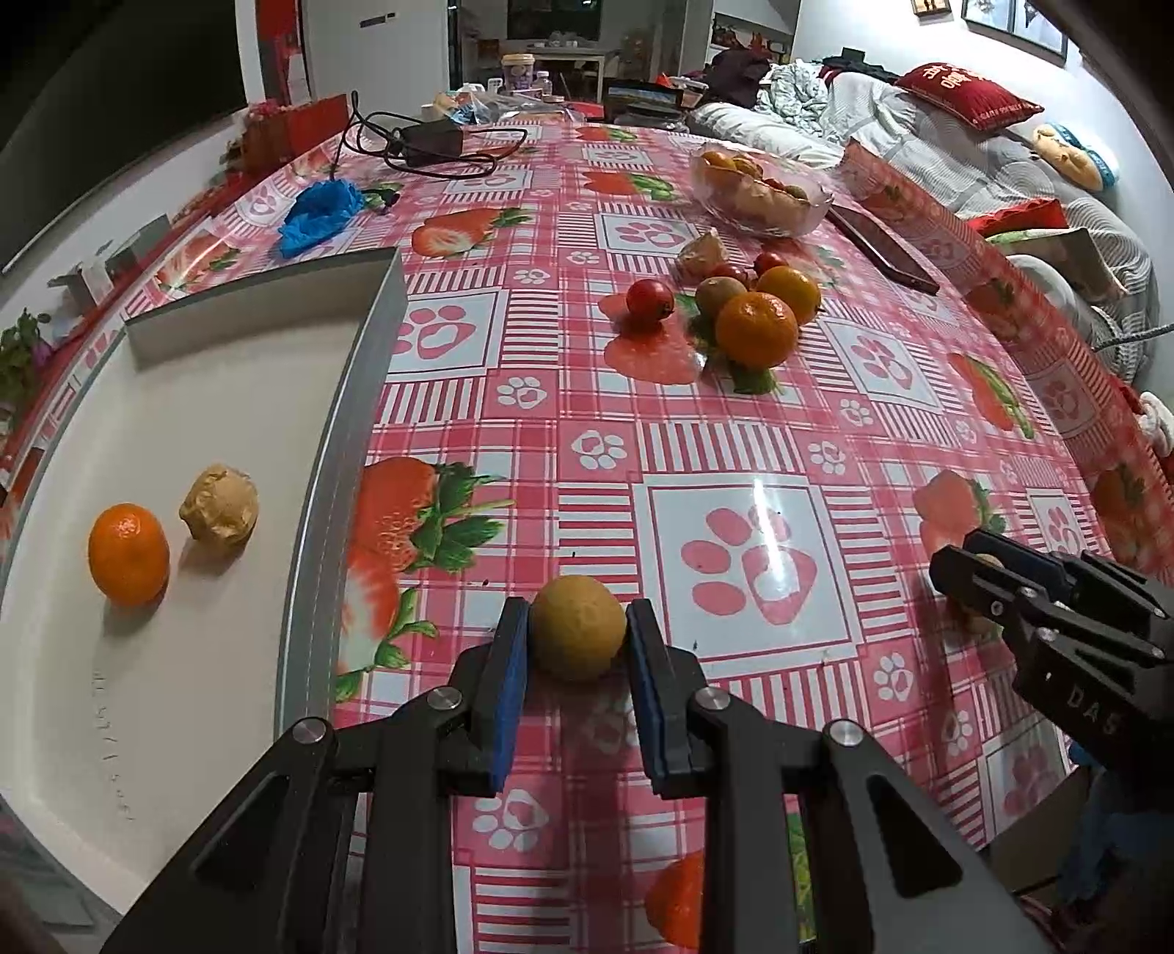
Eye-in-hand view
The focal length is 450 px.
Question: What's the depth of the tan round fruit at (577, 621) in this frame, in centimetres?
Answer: Approx. 10.3 centimetres.

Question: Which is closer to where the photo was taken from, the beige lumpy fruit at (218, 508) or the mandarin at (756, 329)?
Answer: The beige lumpy fruit.

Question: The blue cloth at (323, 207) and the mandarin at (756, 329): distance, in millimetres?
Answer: Approx. 346 millimetres.

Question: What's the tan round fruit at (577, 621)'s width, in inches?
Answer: Approx. 0.9 inches.

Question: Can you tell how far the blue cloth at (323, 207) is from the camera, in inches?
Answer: Approx. 10.7 inches.

